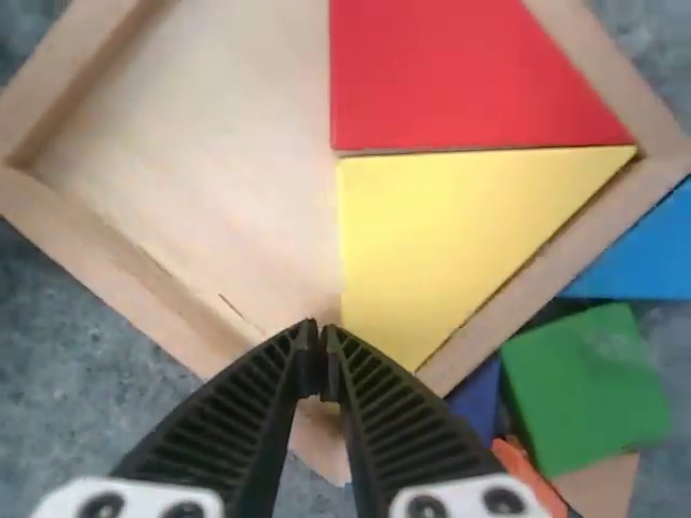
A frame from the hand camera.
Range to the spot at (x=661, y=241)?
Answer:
11.9 centimetres from the camera.
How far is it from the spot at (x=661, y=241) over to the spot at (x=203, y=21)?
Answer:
About 12.0 centimetres, straight-line.
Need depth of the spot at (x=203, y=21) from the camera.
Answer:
Roughly 11.2 centimetres.
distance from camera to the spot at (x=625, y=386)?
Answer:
Close to 12.6 centimetres.
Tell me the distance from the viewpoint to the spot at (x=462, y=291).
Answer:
12.1 centimetres from the camera.
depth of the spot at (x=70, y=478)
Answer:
It's about 13.2 centimetres away.
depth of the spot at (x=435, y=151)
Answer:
11.6 centimetres or so.
